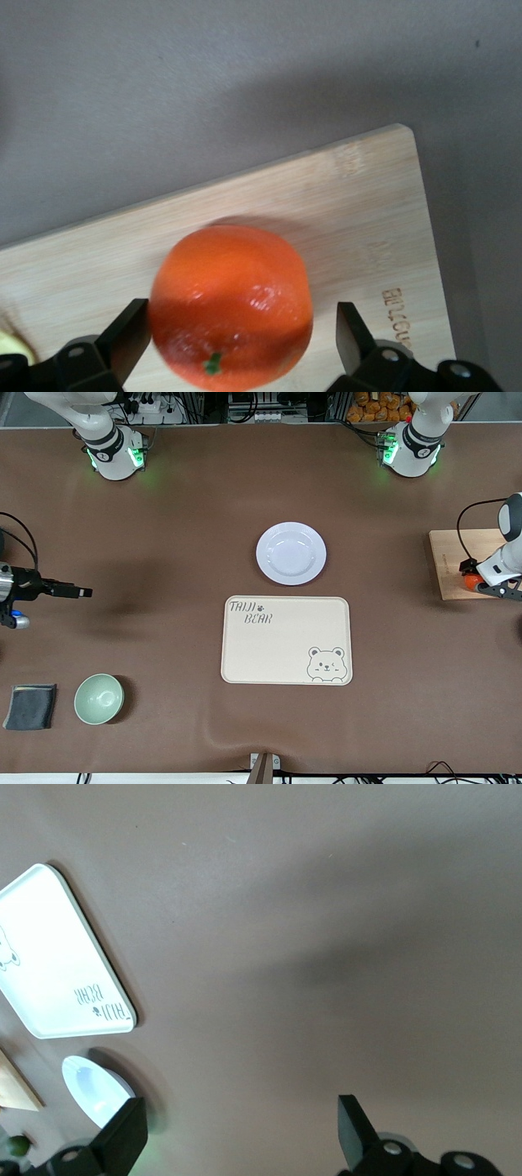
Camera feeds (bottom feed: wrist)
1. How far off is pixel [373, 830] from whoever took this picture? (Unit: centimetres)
24.2 centimetres
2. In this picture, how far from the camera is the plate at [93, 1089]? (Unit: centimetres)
68.2 centimetres
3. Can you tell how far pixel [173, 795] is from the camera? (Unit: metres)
0.308 metres
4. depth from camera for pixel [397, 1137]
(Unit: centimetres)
36.5 centimetres
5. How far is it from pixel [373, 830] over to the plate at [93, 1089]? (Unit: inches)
27.8 inches
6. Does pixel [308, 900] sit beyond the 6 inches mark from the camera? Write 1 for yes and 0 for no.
1
